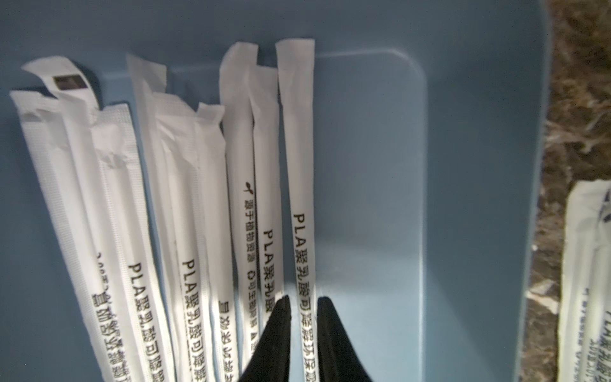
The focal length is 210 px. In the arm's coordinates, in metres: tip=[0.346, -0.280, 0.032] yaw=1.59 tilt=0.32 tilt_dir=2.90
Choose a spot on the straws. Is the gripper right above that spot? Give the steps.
Straws: at (185, 198)
Going straight down, the gripper lands at: (299, 299)
Error right in the picture ≈ -0.049 m
Error up in the picture ≈ 0.045 m
Picture right, in the arm's axes = (cos(yaw), sin(yaw)) = (cos(1.59), sin(1.59)) = (-0.019, 1.000)
Picture up, in the arm's axes = (-sin(yaw), cos(yaw)) = (-1.000, -0.019)
Move = error right · picture right + error up · picture up = -0.049 · (-0.019, 1.000) + 0.045 · (-1.000, -0.019) = (-0.044, -0.050) m
Goal = tip + move = (0.346, -0.280) + (-0.044, -0.050) = (0.302, -0.330) m
Distance to move = √((-0.044)² + (-0.050)²) = 0.067 m
Lined up (within 0.02 m)? 0.067 ≥ 0.02, so no
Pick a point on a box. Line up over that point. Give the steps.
Box: at (463, 166)
Going straight down, the gripper lands at: (299, 299)
Error right in the picture ≈ 0.062 m
Error up in the picture ≈ 0.059 m
Picture right, in the arm's axes = (cos(yaw), sin(yaw)) = (cos(1.59), sin(1.59)) = (-0.019, 1.000)
Picture up, in the arm's axes = (-sin(yaw), cos(yaw)) = (-1.000, -0.019)
Move = error right · picture right + error up · picture up = 0.062 · (-0.019, 1.000) + 0.059 · (-1.000, -0.019) = (-0.060, 0.061) m
Goal = tip + move = (0.346, -0.280) + (-0.060, 0.061) = (0.286, -0.219) m
Distance to move = √((-0.060)² + 0.061²) = 0.086 m
Lined up before the move (within 0.02 m)? 0.086 ≥ 0.02, so no
